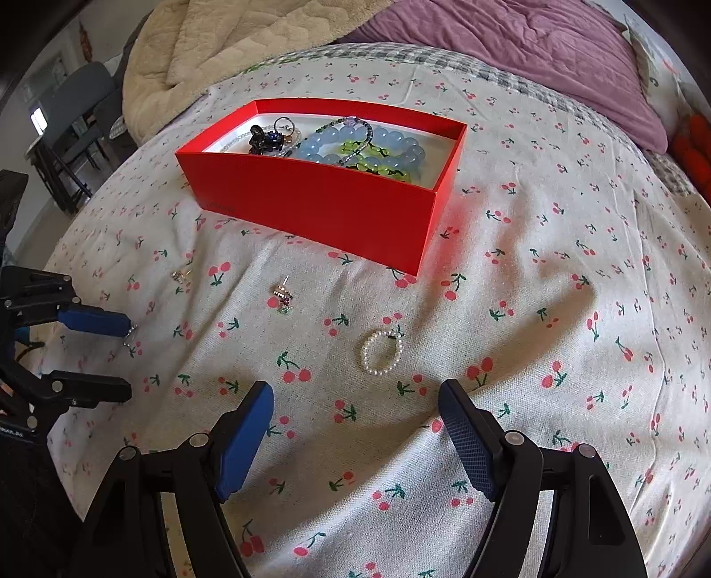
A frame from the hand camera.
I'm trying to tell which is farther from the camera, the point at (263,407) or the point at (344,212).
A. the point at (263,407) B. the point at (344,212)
B
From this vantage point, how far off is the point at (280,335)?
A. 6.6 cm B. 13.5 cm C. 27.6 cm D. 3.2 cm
B
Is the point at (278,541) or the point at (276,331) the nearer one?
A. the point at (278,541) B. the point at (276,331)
A
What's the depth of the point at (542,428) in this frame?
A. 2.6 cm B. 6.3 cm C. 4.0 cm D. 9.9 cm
D
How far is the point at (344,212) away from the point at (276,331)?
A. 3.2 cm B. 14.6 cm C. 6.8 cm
C
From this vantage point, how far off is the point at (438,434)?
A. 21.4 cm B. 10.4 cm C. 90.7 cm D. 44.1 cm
B
